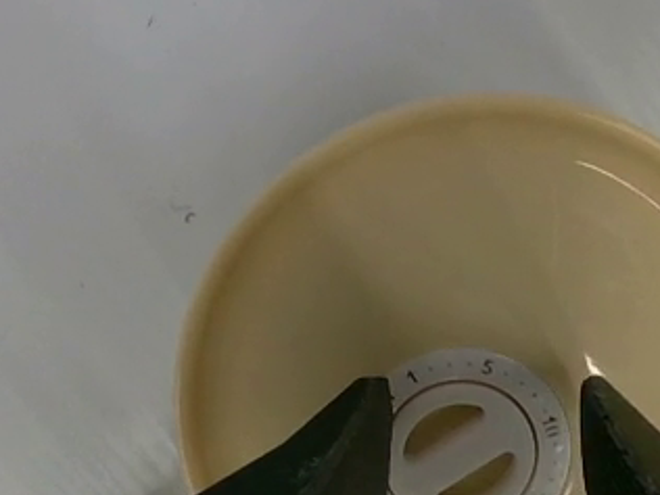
[request] checking depth order, the point at column 395, row 381 or the point at column 97, row 285 nearer the camera?
[reply] point at column 395, row 381
[request] checking depth order, the point at column 477, row 17 or the point at column 209, row 283 nearer the camera?
[reply] point at column 209, row 283
[request] checking depth order, the point at column 412, row 483 or the point at column 38, row 226 nearer the camera?
[reply] point at column 412, row 483
[request] what is distance of the point at column 473, row 51 to the camera
Answer in mm. Just the number.
[reply] 210
